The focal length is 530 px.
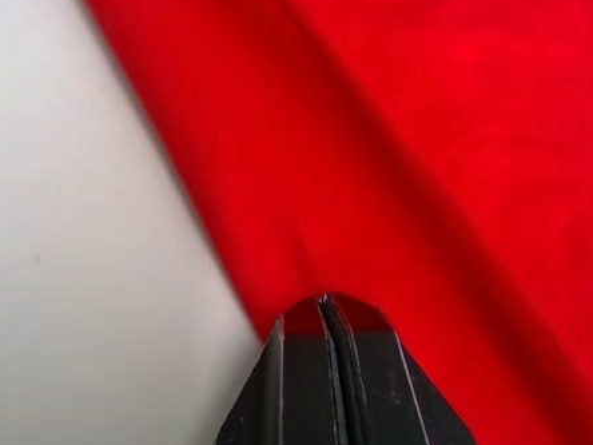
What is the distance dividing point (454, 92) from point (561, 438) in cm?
7.7

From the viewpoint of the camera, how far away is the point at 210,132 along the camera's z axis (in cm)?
11.1

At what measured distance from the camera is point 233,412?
0.066 meters

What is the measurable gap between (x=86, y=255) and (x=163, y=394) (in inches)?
1.28

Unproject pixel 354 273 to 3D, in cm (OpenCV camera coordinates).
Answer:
(1.1, 1.0, 10.0)

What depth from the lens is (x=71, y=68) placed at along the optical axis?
129 millimetres

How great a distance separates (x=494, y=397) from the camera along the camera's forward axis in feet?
0.291

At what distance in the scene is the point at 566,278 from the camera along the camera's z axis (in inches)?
4.01

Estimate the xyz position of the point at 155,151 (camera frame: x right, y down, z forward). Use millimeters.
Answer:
(-32, -16, 120)

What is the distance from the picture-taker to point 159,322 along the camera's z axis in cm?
10.0

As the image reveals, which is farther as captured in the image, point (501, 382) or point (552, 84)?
point (552, 84)

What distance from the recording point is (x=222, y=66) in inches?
4.69

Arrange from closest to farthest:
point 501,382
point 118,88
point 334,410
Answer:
point 334,410
point 501,382
point 118,88

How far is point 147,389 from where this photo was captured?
9.3 centimetres

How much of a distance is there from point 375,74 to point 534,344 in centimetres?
6.6

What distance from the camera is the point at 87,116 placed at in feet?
0.402

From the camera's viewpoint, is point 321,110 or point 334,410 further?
point 321,110

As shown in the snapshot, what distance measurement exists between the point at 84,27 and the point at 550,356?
0.131 metres

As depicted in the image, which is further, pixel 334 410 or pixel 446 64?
pixel 446 64

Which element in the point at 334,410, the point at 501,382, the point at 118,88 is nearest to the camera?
the point at 334,410

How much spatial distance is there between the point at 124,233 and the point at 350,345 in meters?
0.058

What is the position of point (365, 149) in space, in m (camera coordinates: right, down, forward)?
(0.015, -0.015, 0.112)
